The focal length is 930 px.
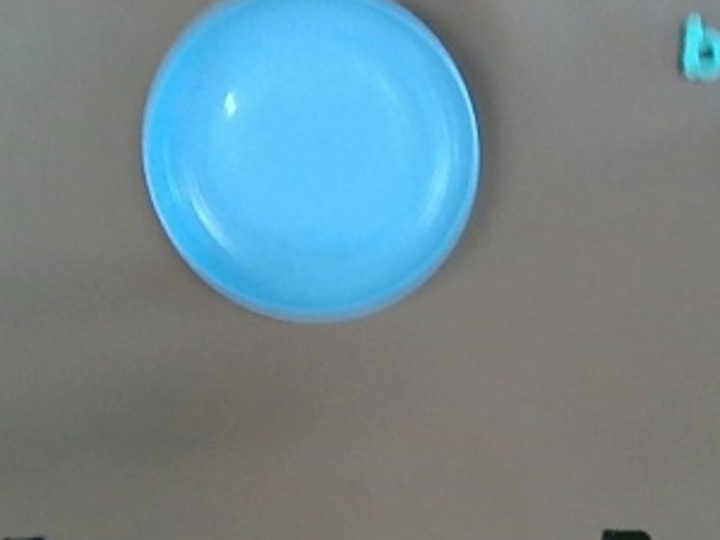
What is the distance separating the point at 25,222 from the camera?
0.59 m

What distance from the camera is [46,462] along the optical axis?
2.054 feet

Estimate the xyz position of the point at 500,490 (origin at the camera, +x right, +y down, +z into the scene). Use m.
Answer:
(0.091, 0.141, 0.606)

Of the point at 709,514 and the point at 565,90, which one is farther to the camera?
the point at 709,514

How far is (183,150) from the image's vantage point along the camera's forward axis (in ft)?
1.84

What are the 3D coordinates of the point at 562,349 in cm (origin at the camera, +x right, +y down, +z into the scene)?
(12.7, 4.9, 58.2)

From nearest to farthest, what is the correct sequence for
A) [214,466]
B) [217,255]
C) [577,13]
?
[577,13] → [217,255] → [214,466]

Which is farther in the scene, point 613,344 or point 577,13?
point 613,344

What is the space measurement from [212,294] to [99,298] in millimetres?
73

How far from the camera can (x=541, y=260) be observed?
57.1 centimetres

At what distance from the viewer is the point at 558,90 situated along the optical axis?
54.7cm

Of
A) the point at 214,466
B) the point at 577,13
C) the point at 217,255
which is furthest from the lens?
the point at 214,466

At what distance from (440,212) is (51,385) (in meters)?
0.28

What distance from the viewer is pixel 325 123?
557 mm

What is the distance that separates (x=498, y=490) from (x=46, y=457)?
0.29m

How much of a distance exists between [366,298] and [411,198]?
6.7cm

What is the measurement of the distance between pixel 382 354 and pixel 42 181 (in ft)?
0.79

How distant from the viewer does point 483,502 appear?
60.9 centimetres

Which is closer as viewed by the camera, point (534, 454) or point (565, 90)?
point (565, 90)

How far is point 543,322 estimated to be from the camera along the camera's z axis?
57.9cm

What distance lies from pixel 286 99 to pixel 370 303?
0.435 ft

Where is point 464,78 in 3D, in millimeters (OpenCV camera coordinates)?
(63, -116, 550)

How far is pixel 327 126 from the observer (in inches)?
21.96
